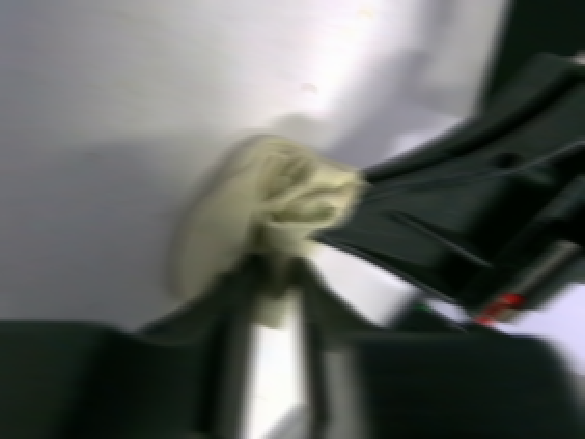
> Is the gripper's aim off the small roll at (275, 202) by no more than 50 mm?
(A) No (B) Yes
(B)
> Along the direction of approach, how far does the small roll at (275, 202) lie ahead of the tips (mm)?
5 mm.
